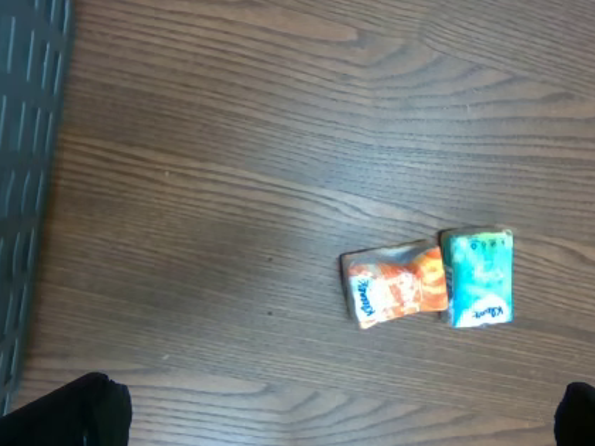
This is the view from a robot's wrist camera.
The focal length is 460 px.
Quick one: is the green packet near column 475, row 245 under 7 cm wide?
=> yes
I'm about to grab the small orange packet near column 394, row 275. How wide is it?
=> 7.5 cm
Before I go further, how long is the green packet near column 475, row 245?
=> 7.6 cm
